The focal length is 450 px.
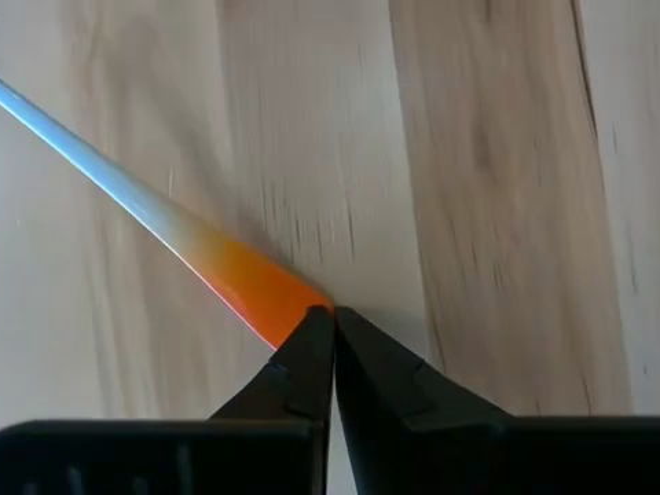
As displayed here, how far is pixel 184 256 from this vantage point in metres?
0.09

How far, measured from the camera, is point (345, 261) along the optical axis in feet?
0.29

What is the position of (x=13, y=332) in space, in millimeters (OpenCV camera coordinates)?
(-71, 19, 94)

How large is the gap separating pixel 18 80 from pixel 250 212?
58 mm

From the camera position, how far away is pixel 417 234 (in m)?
0.09

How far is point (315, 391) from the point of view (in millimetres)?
65

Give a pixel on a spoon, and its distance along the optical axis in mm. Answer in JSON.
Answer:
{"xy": [125, 193], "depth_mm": 90}

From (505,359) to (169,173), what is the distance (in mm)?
76

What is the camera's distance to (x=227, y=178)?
8.9 cm

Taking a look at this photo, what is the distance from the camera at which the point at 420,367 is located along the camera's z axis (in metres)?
0.07

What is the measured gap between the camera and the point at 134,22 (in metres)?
0.09

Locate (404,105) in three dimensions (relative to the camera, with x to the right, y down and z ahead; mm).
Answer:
(14, -27, 87)

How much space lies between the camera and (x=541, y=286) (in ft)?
0.29

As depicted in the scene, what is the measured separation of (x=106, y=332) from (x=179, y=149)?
4.4 cm

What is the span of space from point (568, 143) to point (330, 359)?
0.06 meters
